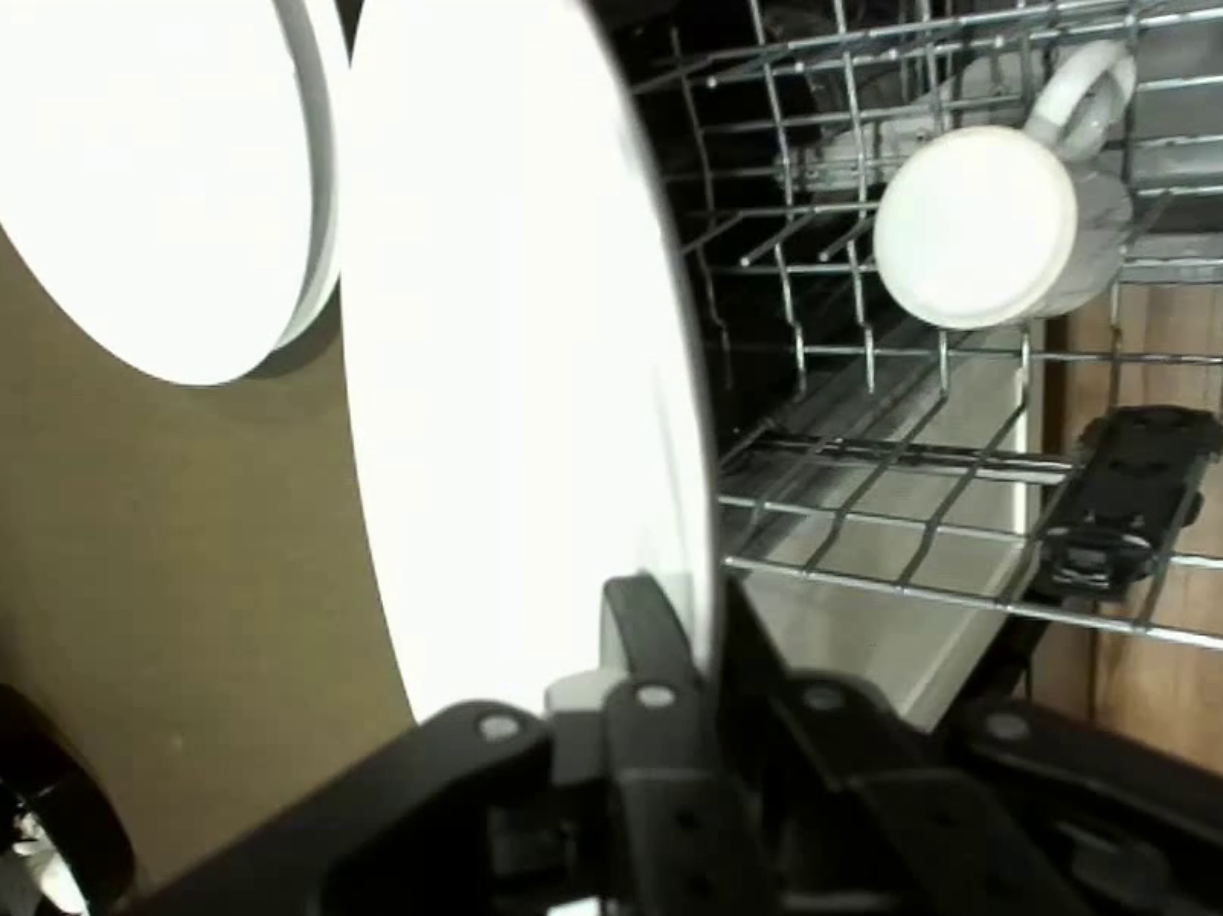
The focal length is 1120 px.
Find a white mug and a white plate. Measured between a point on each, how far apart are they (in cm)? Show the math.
White mug: at (1005, 215), depth ≈ 45.4 cm
White plate: at (125, 104), depth ≈ 37.4 cm
Offset in the image plane ≈ 33.2 cm
Depth offset = 45.4 - 37.4 = 8.0 cm
Total distance = √(offset in the image plane² + depth offset²) = √(33.2² + 8.0²) = 34.2 cm
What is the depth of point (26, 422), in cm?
62.8
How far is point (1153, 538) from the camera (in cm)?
45.8
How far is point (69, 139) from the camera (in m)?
0.400
